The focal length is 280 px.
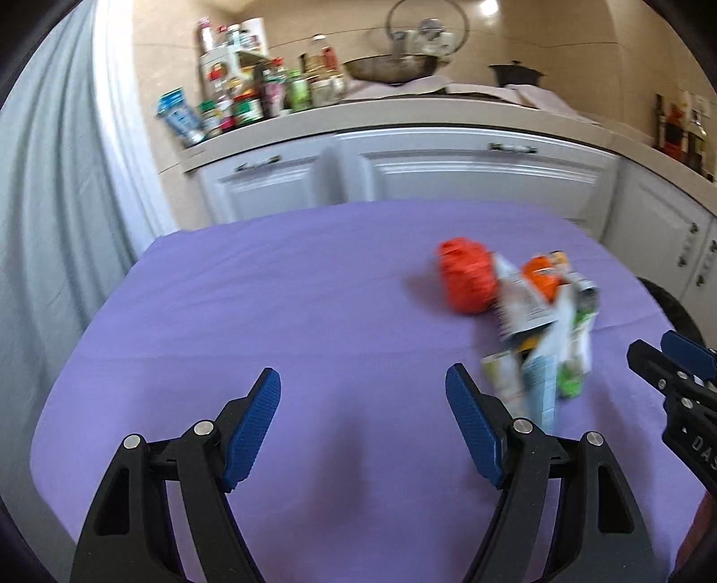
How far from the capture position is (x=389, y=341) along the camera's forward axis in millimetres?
203

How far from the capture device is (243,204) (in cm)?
63.6

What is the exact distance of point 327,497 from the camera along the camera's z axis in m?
0.121

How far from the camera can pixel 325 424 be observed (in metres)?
0.157

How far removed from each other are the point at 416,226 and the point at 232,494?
0.336m

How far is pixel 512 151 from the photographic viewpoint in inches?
18.13

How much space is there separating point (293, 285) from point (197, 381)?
0.440 feet

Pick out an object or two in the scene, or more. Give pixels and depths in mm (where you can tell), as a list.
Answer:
- purple-covered table [269, 292]: 268 mm
- wok [390, 67]: 548 mm
- grey curtain [58, 202]
- crumpled red wrapper [466, 280]: 197 mm

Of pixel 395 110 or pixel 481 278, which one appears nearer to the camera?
pixel 481 278

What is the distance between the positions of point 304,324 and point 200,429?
0.161 m

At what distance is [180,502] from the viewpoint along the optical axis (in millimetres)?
111

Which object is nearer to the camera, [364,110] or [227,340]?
[227,340]

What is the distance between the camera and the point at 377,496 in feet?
0.392

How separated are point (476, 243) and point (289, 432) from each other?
0.753 ft

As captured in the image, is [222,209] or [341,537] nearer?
[341,537]

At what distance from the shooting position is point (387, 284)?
256 mm

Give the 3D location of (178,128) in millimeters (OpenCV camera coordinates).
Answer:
(-457, -428, 465)

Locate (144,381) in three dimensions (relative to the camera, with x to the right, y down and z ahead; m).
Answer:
(-0.202, 0.075, 0.188)
